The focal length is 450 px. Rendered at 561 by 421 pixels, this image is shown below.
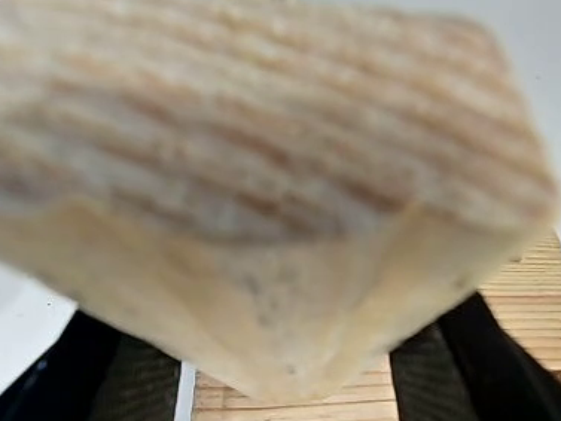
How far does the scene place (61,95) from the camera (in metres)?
0.065

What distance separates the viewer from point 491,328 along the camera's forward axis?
64mm

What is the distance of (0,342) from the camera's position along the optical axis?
0.261 metres

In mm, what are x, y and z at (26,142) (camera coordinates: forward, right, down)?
(62, -34, -9)

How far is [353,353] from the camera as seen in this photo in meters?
0.071

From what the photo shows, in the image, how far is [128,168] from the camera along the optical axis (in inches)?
2.43

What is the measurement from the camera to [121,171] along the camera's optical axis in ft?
0.202

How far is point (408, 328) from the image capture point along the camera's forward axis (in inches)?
2.74

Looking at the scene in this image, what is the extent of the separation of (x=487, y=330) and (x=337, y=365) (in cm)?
2.4

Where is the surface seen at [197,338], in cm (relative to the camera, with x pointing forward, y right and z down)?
(6.7, -1.3, 1.9)

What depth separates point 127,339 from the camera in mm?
67

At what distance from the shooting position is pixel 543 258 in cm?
29.1

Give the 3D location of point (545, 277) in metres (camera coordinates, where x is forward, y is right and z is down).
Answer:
(0.280, 0.169, 0.043)
